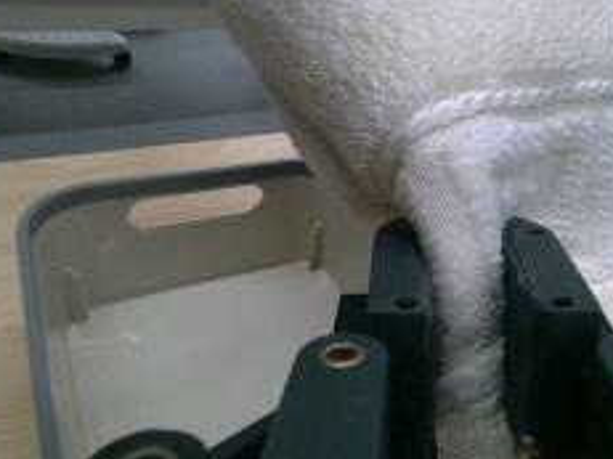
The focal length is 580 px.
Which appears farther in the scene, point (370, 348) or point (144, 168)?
point (144, 168)

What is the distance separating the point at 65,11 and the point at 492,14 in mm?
1381

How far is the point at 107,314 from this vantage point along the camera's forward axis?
1.249 ft

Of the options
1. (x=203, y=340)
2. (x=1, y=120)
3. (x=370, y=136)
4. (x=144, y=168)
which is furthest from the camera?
(x=1, y=120)

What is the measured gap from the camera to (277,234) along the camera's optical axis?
413mm

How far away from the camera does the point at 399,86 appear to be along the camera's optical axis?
9.3 cm

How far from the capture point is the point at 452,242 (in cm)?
8.9

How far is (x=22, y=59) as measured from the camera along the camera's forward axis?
6.010 ft

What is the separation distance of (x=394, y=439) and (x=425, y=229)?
32mm

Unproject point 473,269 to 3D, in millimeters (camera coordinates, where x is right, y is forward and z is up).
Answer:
(27, 88, -6)

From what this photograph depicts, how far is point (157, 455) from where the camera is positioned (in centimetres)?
6.0

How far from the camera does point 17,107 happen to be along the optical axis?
162.7 cm

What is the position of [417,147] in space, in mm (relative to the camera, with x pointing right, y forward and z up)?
(18, 91, 13)

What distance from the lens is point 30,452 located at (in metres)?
0.314

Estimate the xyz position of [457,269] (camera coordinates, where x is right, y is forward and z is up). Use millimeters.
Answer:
(24, 88, -6)

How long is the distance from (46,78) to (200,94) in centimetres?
42.1

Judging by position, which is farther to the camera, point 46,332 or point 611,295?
point 46,332

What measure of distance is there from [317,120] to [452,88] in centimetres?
2.4

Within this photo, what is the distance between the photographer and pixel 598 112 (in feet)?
0.348

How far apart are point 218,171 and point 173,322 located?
0.101 m

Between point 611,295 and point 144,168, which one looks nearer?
point 611,295

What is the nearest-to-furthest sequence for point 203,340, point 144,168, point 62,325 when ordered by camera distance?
point 62,325, point 203,340, point 144,168

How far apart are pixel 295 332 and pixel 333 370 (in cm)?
31.9
